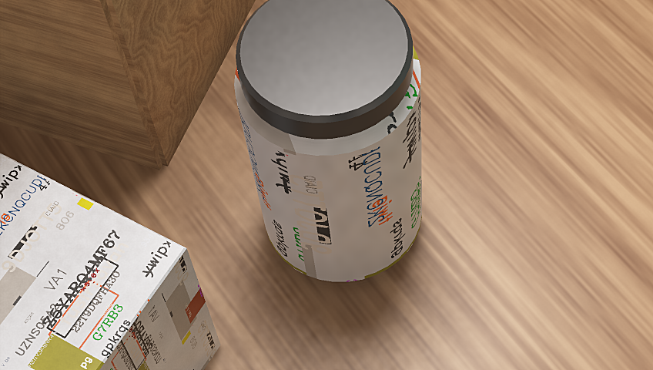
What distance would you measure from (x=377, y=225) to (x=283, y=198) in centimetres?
4.4

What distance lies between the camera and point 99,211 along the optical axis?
49.2cm

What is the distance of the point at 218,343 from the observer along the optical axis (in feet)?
1.826

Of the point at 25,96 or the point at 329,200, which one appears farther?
the point at 25,96

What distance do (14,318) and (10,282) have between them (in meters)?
0.016

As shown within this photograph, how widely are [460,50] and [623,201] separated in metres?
0.119

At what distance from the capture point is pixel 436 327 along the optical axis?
21.97 inches

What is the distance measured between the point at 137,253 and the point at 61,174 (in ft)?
0.497

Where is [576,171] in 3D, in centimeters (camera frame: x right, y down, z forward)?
(12.2, -0.7, 59.6)

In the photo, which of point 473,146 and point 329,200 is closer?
point 329,200

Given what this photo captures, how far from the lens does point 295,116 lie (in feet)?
1.517

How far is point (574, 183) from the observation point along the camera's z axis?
1.943 ft

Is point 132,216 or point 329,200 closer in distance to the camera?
point 329,200

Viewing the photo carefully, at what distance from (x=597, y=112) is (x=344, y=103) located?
198 millimetres

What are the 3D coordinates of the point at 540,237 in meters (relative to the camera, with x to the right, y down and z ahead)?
(0.101, 0.025, 0.578)

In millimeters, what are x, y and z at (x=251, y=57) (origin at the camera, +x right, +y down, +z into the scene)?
(-29, -50, 477)

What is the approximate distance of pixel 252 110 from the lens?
0.484 meters

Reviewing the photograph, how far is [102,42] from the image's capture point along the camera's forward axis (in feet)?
1.738

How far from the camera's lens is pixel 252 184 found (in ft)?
1.985

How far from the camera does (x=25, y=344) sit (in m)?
0.464

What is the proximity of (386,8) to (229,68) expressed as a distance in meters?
0.175
